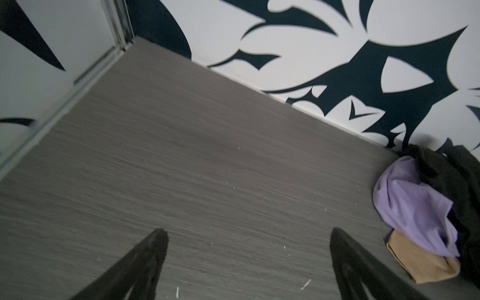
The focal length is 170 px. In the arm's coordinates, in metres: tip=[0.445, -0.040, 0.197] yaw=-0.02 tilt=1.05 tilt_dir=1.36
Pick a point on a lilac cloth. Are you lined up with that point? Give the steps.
Lilac cloth: pixel (412, 207)
Spot straight below the gripper: (205, 249)
Gap right in the image ~ 0.411 m
Gap up in the image ~ 0.068 m
Image right, in the arm's axes = (cos(yaw), sin(yaw)) = (cos(-0.02), sin(-0.02)) = (1.000, -0.020)
Image up, in the arm's axes = (-sin(yaw), cos(yaw)) = (0.020, 1.000)
Move = gap right * image right + gap up * image up = 0.411 * (1.000, -0.020) + 0.068 * (0.020, 1.000) = (0.412, 0.060) m
Goal = tip + move = (0.445, -0.040) + (0.412, 0.060) = (0.857, 0.020) m
Distance to move = sqrt(0.412**2 + 0.060**2) = 0.416 m
Lined up (within 0.02 m)? 0.416 >= 0.02, so no
